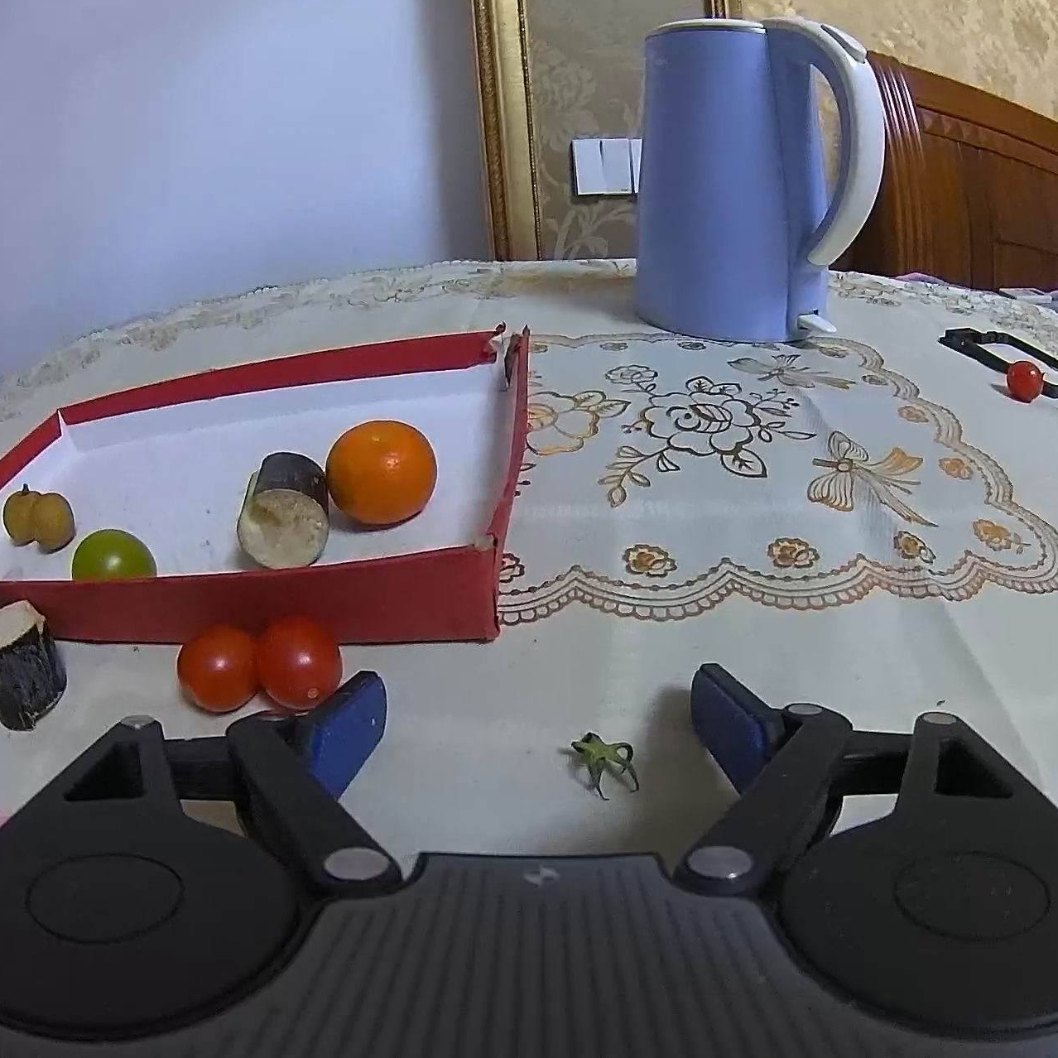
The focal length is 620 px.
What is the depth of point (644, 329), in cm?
41.3
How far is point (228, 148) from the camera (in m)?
0.77
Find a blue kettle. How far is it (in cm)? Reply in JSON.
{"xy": [742, 233], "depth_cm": 35.0}
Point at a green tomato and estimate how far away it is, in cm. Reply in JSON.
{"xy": [107, 555], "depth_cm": 18.3}
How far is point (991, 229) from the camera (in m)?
0.79
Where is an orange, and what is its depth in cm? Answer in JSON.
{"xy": [382, 462], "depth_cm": 21.9}
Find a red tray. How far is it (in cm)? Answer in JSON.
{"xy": [157, 462], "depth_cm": 30.0}
